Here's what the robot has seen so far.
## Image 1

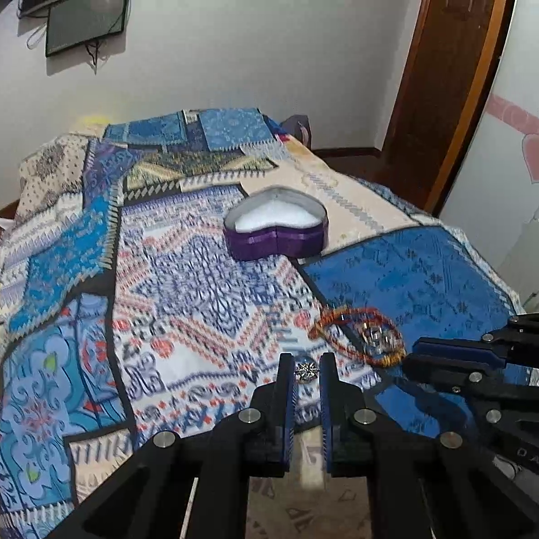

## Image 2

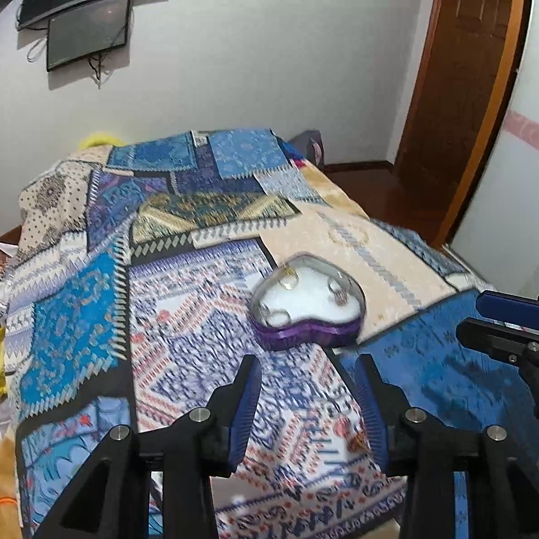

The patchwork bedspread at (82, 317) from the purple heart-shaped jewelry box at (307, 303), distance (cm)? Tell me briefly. roughly 24.1 centimeters
